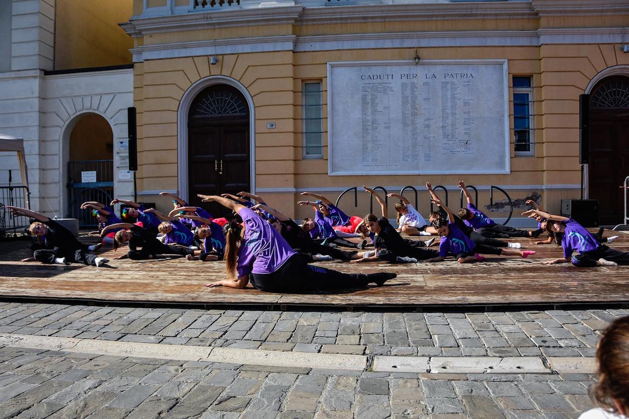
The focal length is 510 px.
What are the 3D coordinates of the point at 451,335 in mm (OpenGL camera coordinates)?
(1272, -1169, -4715)

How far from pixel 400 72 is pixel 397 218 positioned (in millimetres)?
4234

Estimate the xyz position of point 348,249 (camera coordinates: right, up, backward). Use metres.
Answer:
(0.67, -0.80, -10.16)

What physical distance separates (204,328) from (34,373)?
1575mm

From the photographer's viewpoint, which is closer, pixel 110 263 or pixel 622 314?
pixel 622 314

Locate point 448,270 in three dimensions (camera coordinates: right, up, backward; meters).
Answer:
(2.04, -0.92, -7.71)

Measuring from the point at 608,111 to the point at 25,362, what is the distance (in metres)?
15.7

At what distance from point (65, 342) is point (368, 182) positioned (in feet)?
36.2

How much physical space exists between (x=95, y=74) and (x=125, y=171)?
11.0 feet

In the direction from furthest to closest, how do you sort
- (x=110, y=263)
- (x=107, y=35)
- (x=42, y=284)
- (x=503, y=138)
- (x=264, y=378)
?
(x=107, y=35), (x=503, y=138), (x=110, y=263), (x=42, y=284), (x=264, y=378)

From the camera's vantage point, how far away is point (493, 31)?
14461mm

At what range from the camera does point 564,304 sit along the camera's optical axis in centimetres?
541

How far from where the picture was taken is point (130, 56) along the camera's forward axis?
22469 millimetres

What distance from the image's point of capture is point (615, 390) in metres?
1.42

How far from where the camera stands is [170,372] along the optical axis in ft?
13.0

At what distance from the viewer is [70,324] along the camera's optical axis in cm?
533

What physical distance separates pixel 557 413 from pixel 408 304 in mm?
2449

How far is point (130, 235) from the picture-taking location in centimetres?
944

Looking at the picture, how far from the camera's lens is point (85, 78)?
16.6 meters

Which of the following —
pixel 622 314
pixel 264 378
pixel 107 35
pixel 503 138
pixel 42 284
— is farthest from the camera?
pixel 107 35

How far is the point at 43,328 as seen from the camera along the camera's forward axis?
204 inches

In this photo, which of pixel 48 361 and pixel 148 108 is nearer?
pixel 48 361

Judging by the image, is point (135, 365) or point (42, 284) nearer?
point (135, 365)
